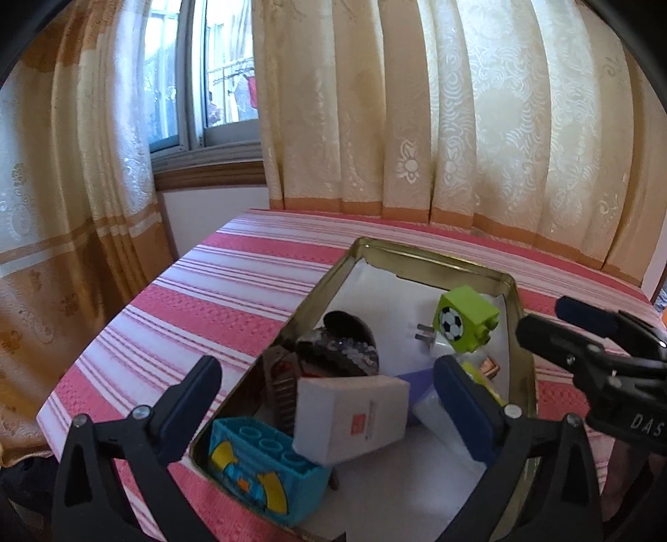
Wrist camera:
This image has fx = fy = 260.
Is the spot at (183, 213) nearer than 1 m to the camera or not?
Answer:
Yes
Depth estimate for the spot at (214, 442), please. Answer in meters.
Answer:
About 0.109 m
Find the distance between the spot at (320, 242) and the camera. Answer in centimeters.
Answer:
About 40.7 cm
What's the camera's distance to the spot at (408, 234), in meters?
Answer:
About 0.430 m
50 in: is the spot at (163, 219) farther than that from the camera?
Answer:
No
